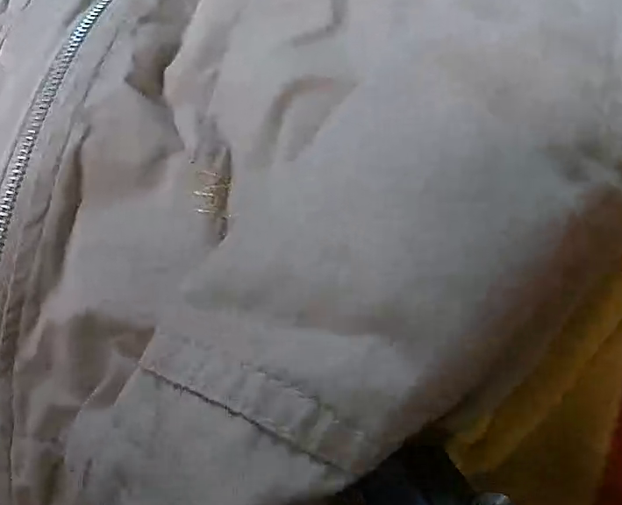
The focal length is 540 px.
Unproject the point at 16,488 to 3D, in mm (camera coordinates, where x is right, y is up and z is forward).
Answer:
(-99, -86, 158)

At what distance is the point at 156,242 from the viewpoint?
160 millimetres

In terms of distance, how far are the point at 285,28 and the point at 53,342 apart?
130 millimetres

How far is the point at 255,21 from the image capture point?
177mm

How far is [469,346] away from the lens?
8.8 cm

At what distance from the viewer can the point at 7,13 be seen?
0.880 ft

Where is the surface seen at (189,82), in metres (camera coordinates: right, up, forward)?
(-0.040, 0.059, 0.177)

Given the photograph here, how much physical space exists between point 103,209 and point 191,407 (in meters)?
0.09

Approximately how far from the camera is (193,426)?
0.299 feet

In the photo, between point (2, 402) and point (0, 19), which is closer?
point (2, 402)

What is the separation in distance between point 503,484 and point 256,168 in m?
0.11

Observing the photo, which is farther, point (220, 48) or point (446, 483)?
point (220, 48)

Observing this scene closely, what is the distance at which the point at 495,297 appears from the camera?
8.8cm

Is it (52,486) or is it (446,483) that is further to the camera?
(52,486)

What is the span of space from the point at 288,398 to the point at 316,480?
0.048 feet

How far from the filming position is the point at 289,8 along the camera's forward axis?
0.574ft

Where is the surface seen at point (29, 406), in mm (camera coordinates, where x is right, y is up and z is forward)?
(-91, -53, 157)

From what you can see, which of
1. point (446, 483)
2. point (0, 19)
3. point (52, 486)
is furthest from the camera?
point (0, 19)

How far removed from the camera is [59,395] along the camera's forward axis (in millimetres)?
156

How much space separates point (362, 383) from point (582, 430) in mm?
61

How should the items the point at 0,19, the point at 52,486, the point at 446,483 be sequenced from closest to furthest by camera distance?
the point at 446,483 → the point at 52,486 → the point at 0,19

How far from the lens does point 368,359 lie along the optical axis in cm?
8.8

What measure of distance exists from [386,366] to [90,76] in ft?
0.47
